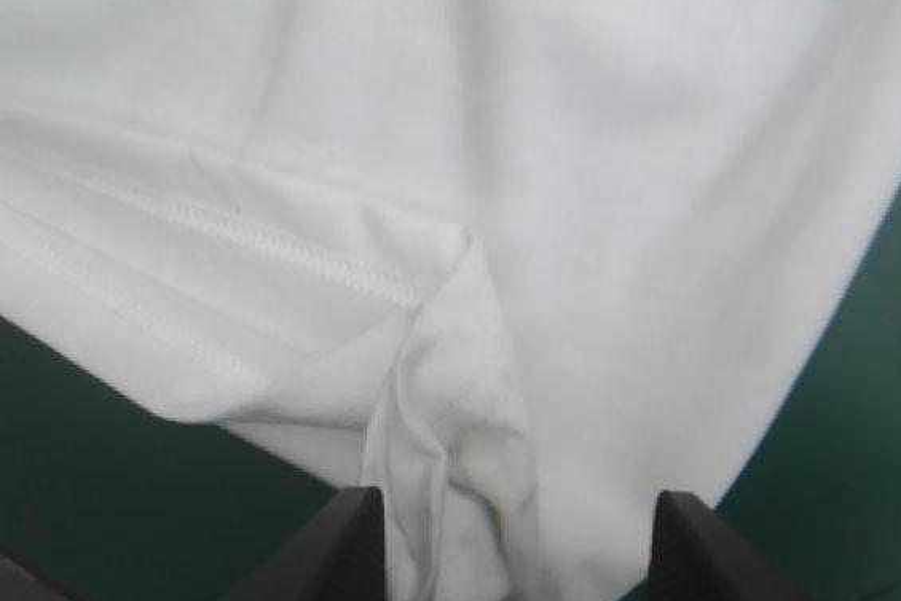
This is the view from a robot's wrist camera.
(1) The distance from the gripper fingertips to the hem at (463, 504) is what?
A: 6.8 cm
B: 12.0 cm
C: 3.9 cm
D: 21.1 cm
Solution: C: 3.9 cm
